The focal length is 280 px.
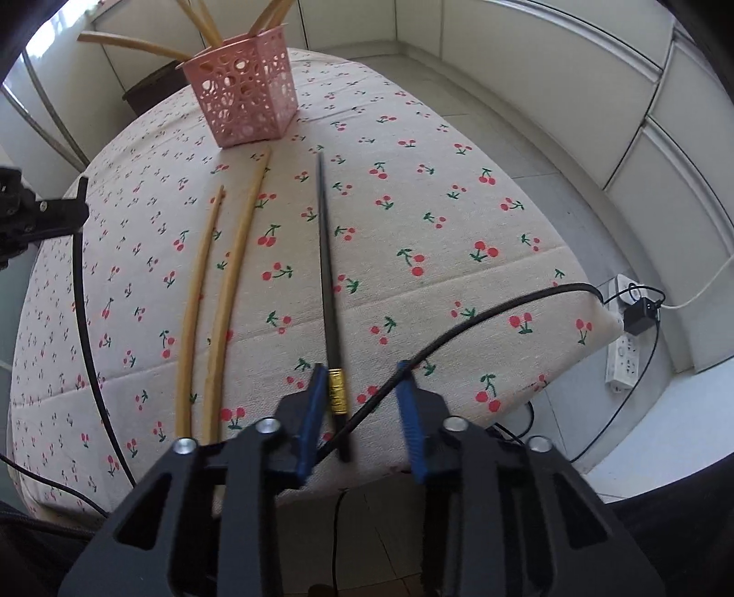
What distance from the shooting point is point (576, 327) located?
4.82 inches

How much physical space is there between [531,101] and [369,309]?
2.384 feet

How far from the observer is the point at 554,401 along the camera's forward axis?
34.0 cm

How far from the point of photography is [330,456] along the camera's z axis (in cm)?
11.0

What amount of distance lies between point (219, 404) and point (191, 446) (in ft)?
0.20

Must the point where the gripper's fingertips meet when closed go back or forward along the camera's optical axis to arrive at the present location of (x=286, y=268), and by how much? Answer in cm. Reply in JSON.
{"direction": "forward", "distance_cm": 2.2}

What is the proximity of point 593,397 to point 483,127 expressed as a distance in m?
0.70

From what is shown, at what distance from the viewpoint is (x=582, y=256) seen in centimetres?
42.9

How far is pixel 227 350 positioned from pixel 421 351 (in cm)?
9.7

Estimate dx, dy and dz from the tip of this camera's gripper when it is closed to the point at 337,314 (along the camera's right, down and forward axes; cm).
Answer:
(-1.3, -3.1, 0.8)

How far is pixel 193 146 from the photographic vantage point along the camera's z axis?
232 millimetres

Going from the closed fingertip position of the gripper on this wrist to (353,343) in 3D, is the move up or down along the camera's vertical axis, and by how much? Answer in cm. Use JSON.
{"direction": "up", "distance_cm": 1.8}

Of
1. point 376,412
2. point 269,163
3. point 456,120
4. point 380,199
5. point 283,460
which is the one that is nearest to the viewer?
point 283,460

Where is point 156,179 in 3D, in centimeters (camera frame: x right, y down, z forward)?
(-21.5, -12.9, 21.6)

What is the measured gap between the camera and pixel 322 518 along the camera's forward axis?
30.8cm

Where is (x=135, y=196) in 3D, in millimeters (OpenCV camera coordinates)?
(-239, -113, 210)

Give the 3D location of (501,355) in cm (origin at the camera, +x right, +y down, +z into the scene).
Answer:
(6.7, 2.5, 12.2)

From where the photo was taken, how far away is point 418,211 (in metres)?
0.16

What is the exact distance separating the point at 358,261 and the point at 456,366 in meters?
0.07

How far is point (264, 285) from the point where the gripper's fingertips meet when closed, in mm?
74

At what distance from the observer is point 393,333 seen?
0.13 metres

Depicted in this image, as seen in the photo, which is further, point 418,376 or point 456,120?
point 456,120

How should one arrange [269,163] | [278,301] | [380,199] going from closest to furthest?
1. [278,301]
2. [380,199]
3. [269,163]

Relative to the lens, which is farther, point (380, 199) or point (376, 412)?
point (380, 199)

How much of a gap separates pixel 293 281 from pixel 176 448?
0.10 m

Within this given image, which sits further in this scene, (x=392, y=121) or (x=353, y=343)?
(x=392, y=121)

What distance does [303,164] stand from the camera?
190 mm
